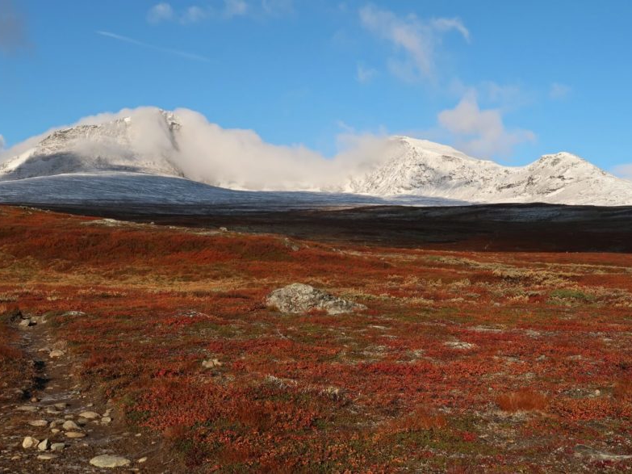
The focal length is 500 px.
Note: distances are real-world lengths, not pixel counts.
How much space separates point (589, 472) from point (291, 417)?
6.75 m

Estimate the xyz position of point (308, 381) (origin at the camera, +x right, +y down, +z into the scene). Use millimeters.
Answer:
(-238, 4741, 16470)

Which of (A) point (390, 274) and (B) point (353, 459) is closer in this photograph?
(B) point (353, 459)

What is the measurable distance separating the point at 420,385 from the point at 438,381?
1.00 m

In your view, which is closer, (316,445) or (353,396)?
(316,445)

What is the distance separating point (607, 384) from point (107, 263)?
59981 millimetres

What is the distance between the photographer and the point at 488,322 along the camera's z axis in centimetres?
3066

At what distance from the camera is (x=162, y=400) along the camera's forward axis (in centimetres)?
1416

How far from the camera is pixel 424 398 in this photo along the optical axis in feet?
49.0

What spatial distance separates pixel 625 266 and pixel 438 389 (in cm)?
7813

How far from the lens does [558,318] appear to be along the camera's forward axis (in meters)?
32.8

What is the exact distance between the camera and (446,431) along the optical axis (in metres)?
12.1

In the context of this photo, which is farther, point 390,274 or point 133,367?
point 390,274

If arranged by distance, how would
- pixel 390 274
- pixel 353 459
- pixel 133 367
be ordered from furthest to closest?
pixel 390 274 → pixel 133 367 → pixel 353 459

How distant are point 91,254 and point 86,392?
55.2m

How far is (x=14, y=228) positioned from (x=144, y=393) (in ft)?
227

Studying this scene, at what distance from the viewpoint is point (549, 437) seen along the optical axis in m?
12.0

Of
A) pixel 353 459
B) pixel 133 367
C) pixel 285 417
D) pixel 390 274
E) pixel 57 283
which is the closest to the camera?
pixel 353 459

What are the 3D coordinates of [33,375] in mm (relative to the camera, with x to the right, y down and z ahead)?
(-9659, 4723, 17242)

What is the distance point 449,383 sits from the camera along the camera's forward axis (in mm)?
16639

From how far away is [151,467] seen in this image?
418 inches

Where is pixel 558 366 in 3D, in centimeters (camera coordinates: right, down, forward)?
(918, 490, 1896)

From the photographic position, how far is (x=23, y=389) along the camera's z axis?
51.5 feet
